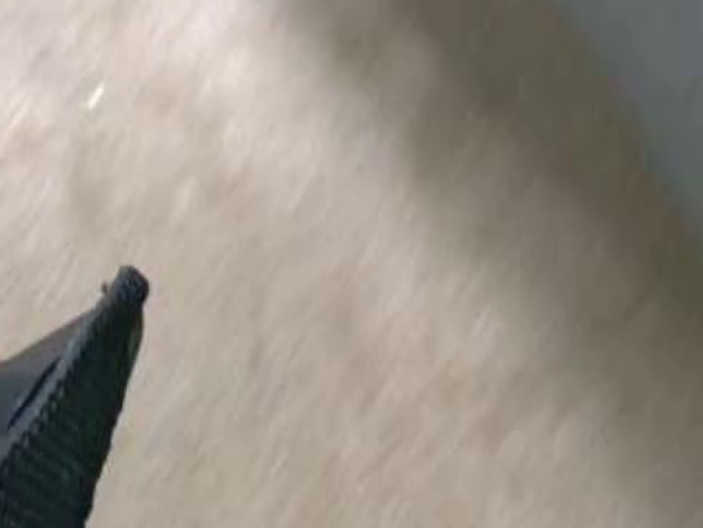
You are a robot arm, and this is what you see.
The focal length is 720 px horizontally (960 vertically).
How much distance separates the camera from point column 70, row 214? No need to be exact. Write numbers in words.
forty-six centimetres
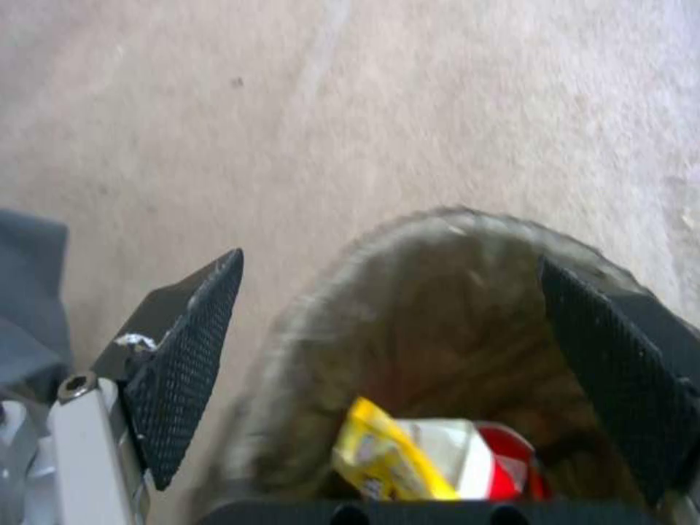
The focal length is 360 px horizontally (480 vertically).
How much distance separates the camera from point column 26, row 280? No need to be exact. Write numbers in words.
thirty-five centimetres
